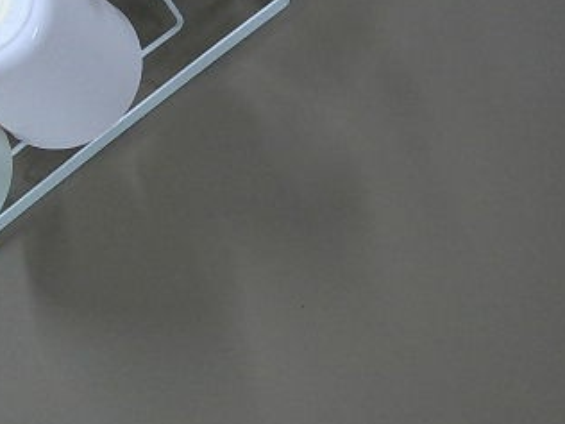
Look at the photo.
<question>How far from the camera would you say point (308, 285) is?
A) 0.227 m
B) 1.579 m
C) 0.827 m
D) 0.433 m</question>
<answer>D</answer>
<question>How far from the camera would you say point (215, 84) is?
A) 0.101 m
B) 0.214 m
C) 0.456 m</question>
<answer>C</answer>
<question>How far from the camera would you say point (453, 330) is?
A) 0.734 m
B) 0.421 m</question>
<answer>B</answer>
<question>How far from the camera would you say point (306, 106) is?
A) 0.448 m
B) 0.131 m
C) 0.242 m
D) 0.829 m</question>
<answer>A</answer>
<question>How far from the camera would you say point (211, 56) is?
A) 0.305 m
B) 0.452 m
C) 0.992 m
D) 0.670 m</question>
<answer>B</answer>
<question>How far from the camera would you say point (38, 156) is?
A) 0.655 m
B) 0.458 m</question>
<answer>B</answer>
